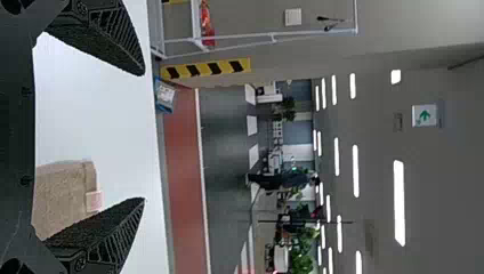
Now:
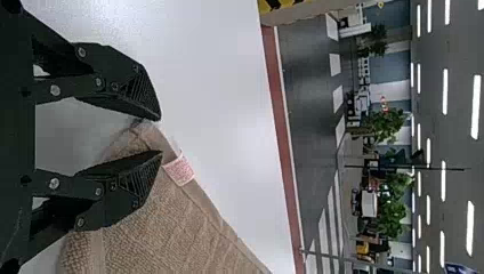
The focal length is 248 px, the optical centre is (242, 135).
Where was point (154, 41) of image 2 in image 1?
[52, 130]
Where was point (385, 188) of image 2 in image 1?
[295, 242]
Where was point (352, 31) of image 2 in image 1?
[267, 98]
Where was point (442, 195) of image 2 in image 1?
[339, 247]
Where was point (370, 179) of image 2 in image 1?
[283, 234]
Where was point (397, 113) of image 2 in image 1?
[304, 172]
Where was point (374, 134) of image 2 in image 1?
[285, 190]
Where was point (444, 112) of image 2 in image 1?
[337, 173]
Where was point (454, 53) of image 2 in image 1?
[340, 126]
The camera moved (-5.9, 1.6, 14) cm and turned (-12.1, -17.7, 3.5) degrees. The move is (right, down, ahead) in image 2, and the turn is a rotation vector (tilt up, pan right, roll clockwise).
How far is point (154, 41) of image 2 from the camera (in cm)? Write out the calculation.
Same point in image 1: (52, 130)
Lens distortion: small
Without the rotation = (52, 130) rotated by (12.1, 17.7, -3.5) degrees = (149, 89)
Disparity in y = 89 - 41 = 48 px
Pixels from centre = 89 - 135 = -46 px
Depth = (focal length * move down - pixels from centre * move ahead) / disparity = (248 * 1.6 - (-46) * 14) / 48 = (396.8 - (-644)) / 48 = 1040.8 / 48 = 21.7 cm
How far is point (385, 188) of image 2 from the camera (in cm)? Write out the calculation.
Same point in image 1: (295, 242)
Lens distortion: small
Without the rotation = (295, 242) rotated by (12.1, 17.7, -3.5) degrees = (382, 187)
Disparity in x = 382 - 385 = -3 px, too small to triangulate
Depth ~ 1181.9 cm
